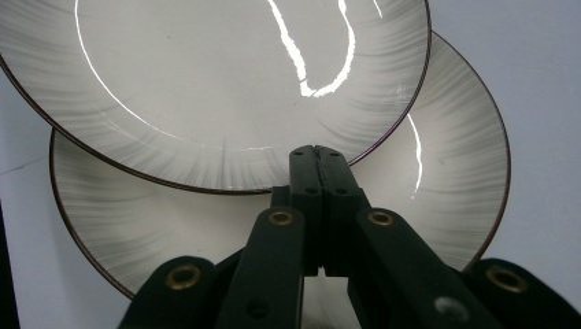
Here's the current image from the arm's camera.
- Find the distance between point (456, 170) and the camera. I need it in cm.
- 12.6 centimetres
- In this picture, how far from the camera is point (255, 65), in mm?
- 167 millimetres
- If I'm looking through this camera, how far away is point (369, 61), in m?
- 0.162 metres
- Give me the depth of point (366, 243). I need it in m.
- 0.064 metres
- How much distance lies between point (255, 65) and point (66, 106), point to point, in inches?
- 3.7 inches
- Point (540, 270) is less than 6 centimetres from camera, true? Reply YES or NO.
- NO
